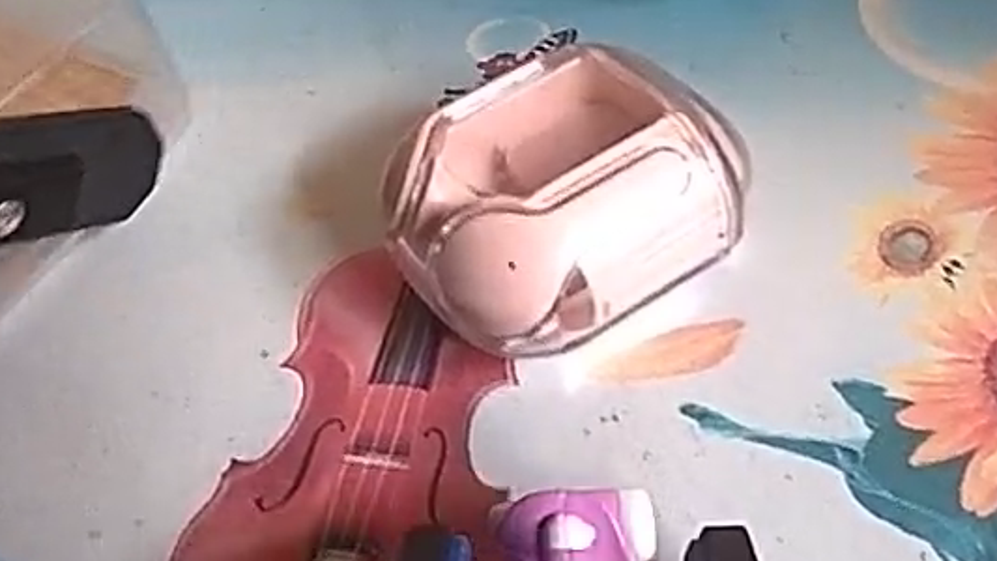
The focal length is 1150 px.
In reality, the pink earbud case is 1.8 inches wide.
Relative to the camera, the pink earbud case sits at a depth of 5.6 inches.
